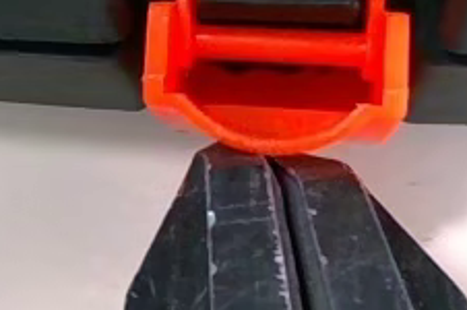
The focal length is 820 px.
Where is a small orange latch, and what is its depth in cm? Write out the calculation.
Position in the image: (271, 60)
Edges: (144, 42), (411, 54)
Size in pixels = √((411 - 144)² + (54 - 42)²) = 267 px
Actual size ≈ 2.6 cm
Distance from the camera = focal length × actual size / size in pixels = 820 × 2.6 / 267 = 8.0 cm
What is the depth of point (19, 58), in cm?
10.1
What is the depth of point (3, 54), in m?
0.10
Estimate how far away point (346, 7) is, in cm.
8.0
